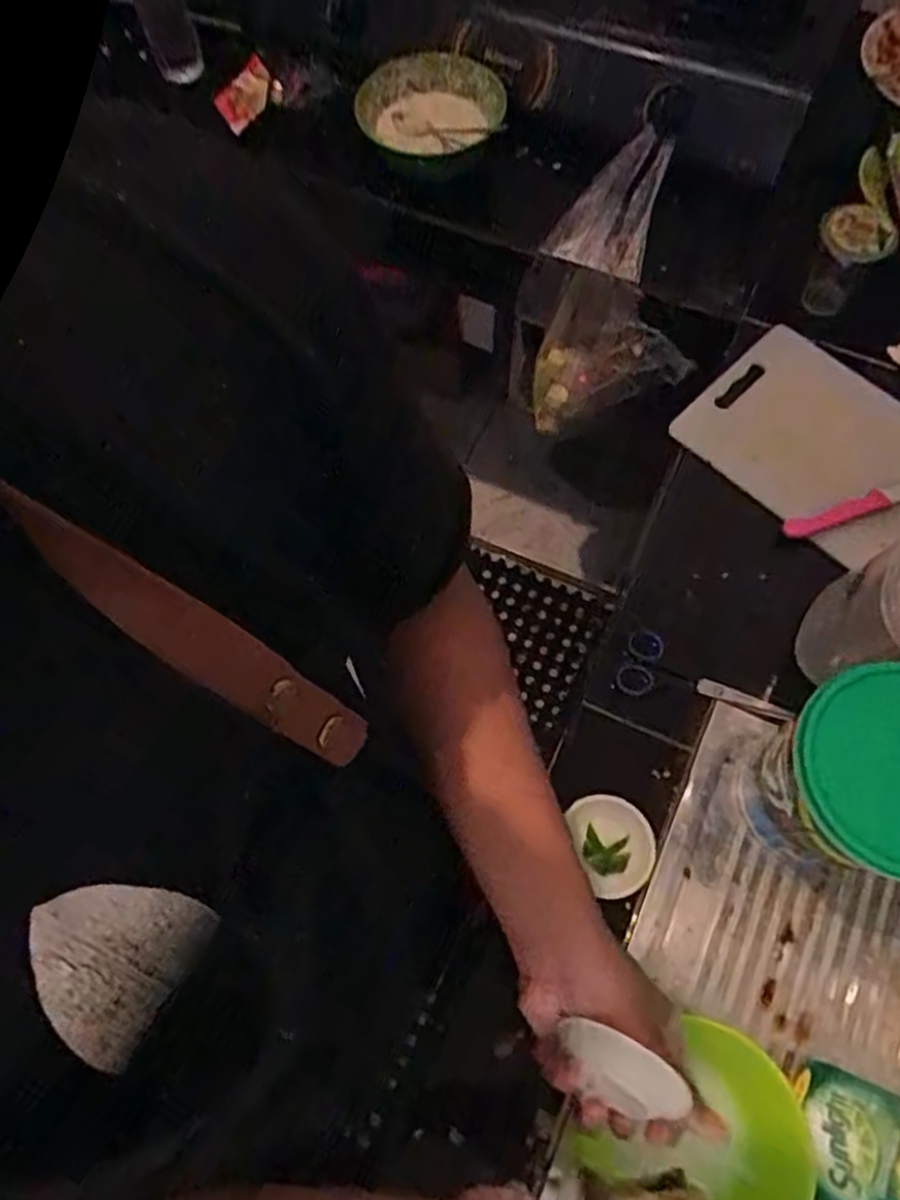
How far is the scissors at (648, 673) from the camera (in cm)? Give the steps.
Edge pixels: (619, 661), (791, 682)
Physical span across the line of sight: about 15.3 cm
Span in the image = sqrt((791 - 619)^2 + (682 - 661)^2) = 173 px
Focal length: about 770 px
Distance = focal length * physical span / span in the image = 770 * 15.3 / 173 = 68.1 cm
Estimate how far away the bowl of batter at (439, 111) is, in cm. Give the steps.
Edge pixels: (353, 105), (506, 105)
Physical span across the line of sight: about 20.0 cm
Span in the image = 506 - 353 = 153 px
Distance = focal length * physical span / span in the image = 770 * 20.0 / 153 = 100.7 cm
